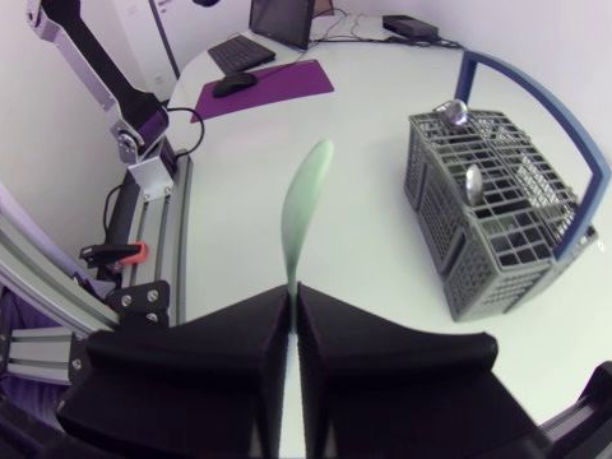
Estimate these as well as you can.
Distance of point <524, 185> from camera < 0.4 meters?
Yes.
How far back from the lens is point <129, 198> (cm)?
179 centimeters.
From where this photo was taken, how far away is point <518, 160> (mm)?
254 millimeters.
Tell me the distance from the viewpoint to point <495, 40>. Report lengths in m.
0.60 meters.
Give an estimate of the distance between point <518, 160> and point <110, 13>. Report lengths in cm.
286 centimeters.
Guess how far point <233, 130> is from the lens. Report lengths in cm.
56 centimeters.
